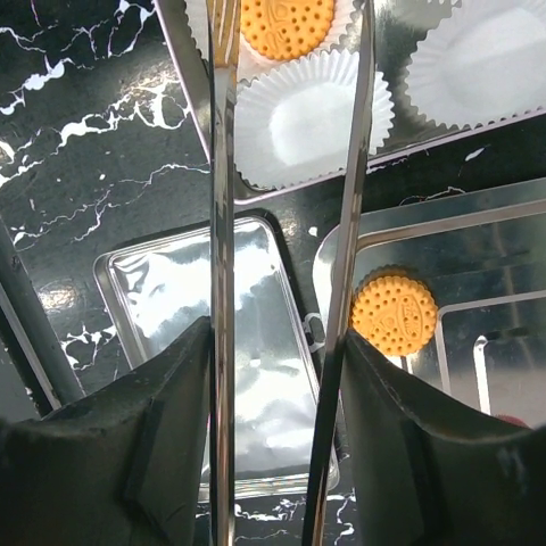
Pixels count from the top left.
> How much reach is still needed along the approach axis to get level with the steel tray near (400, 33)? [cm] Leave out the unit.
14.1
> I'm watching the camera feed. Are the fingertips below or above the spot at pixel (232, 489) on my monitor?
above
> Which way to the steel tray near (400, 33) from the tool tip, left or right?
right
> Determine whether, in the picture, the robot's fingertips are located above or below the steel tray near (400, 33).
below
